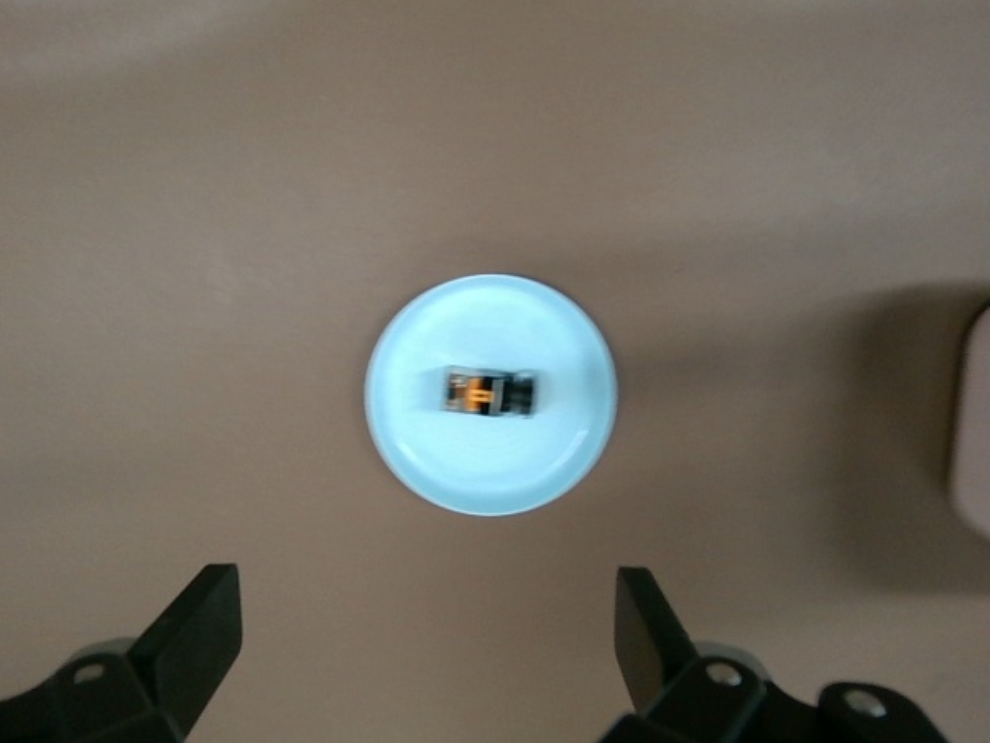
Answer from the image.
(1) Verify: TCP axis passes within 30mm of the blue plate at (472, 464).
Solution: no
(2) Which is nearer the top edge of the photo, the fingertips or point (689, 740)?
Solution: The fingertips are closer to the top edge than point (689, 740).
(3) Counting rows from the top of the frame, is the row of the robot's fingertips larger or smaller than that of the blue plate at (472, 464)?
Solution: The row number is larger for the robot's fingertips.
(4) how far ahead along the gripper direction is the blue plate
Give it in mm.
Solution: About 335mm, forward only.
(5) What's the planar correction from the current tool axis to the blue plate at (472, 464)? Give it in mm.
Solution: Move the gripper 13mm to the right and 49mm down.
